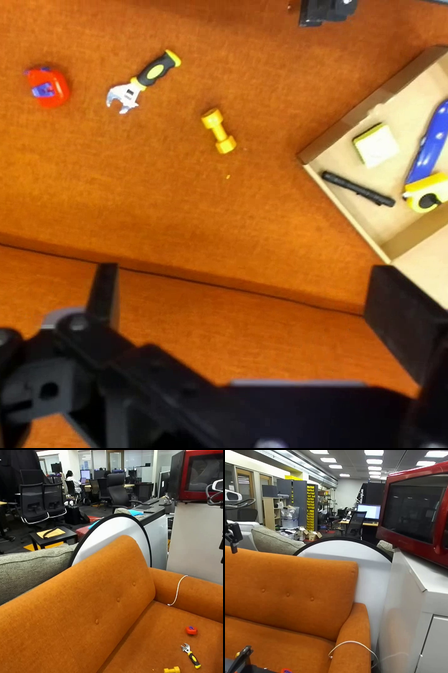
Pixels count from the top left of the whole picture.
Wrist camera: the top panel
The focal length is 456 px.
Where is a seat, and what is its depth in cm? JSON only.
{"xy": [111, 193], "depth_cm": 81.8}
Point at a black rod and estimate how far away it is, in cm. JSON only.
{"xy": [357, 189], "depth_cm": 74.7}
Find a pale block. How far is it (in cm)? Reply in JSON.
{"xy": [376, 145], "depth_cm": 71.0}
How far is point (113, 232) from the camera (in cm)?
85.4
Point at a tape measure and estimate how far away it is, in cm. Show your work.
Pixel: (436, 186)
Edges: (424, 177), (436, 208)
Size in the image = sqrt((436 - 424)^2 + (208 - 177)^2) = 33 px
Actual size ≈ 5.2 cm
Distance from the camera = focal length * actual size / size in the image = 456 * 5.2 / 33 = 71.9 cm
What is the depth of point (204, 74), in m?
0.705
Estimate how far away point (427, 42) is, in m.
0.678
